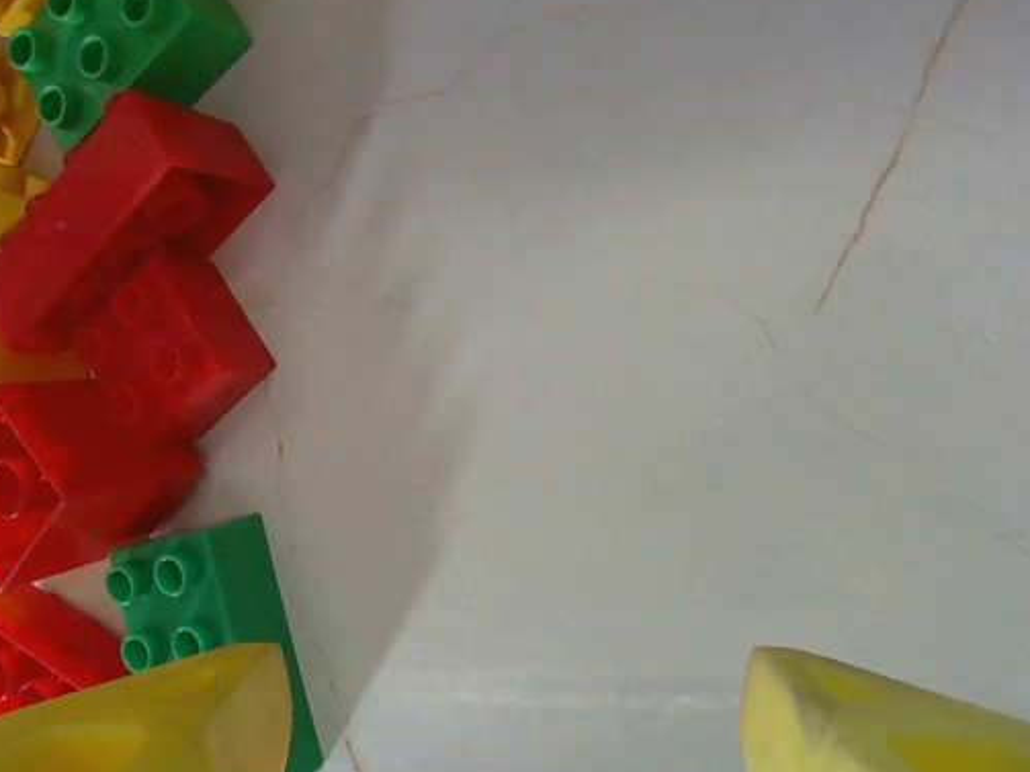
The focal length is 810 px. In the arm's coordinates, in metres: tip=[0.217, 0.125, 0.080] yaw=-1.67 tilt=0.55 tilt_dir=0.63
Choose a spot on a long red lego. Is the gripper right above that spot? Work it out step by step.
Long red lego: at (25, 648)
Spot straight below the gripper: (648, 548)
Gap right in the image ≈ -0.153 m
Gap up in the image ≈ -0.036 m
Image right, in the arm's axes = (cos(yaw), sin(yaw)) = (cos(-1.67), sin(-1.67)) = (-0.099, -0.995)
Image up, in the arm's axes = (-sin(yaw), cos(yaw)) = (0.995, -0.099)
Move = gap right × image right + gap up × image up = -0.153 × (-0.099, -0.995) + (-0.036) × (0.995, -0.099) = (-0.021, 0.156) m
Target = tip + move = (0.217, 0.125) + (-0.021, 0.156) = (0.196, 0.281) m
Distance to move = √((-0.021)² + 0.156²) = 0.157 m
Lined up (within 0.02 m)? 0.157 ≥ 0.02, so no
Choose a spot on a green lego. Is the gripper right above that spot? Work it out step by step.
Green lego: at (138, 17)
Spot straight below the gripper: (648, 548)
Gap right in the image ≈ -0.106 m
Gap up in the image ≈ 0.109 m
Image right, in the arm's axes = (cos(yaw), sin(yaw)) = (cos(-1.67), sin(-1.67)) = (-0.099, -0.995)
Image up, in the arm's axes = (-sin(yaw), cos(yaw)) = (0.995, -0.099)
Move = gap right × image right + gap up × image up = -0.106 × (-0.099, -0.995) + 0.109 × (0.995, -0.099) = (0.119, 0.095) m
Target = tip + move = (0.217, 0.125) + (0.119, 0.095) = (0.336, 0.220) m
Distance to move = √(0.119² + 0.095²) = 0.152 m
Lined up (within 0.02 m)? 0.152 ≥ 0.02, so no
